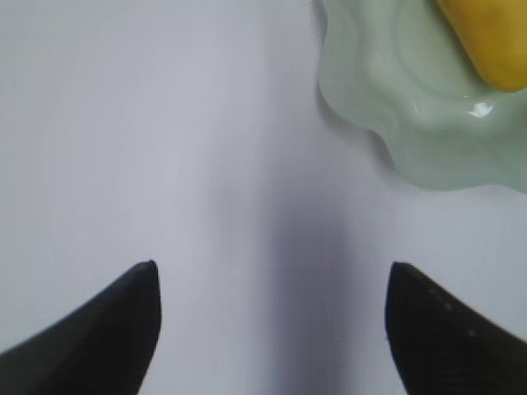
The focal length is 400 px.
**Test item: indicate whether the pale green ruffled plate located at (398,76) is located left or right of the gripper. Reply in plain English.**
The side of the gripper that the pale green ruffled plate is on is the right.

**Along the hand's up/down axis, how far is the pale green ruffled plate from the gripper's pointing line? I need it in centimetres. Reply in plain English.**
In the gripper frame, the vertical correction needed to align with the pale green ruffled plate is 4.2 cm up.

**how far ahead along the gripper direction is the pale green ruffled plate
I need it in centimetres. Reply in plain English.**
In the pointing direction, the distance still to close between the jaws and the pale green ruffled plate is 17.5 cm.

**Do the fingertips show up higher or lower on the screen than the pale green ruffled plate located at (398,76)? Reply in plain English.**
In the photo, the fingertips appear lower than the pale green ruffled plate located at (398,76).

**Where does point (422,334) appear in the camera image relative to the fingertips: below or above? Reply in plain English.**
Point (422,334) appears below the fingertips in the camera image.

